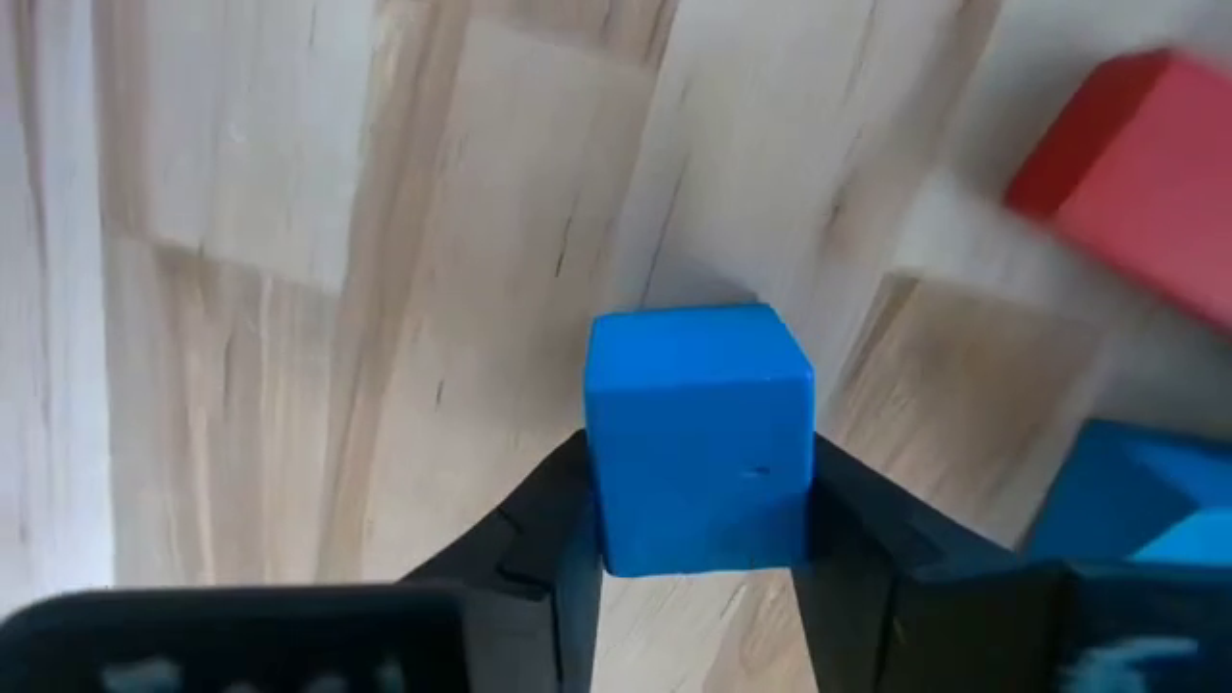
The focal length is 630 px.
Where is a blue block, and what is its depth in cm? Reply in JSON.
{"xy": [699, 372], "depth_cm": 8.2}
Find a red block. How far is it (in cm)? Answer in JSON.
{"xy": [1123, 181], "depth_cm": 8.0}
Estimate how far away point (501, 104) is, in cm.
9.9
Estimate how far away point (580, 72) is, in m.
0.096
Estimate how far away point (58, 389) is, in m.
0.122
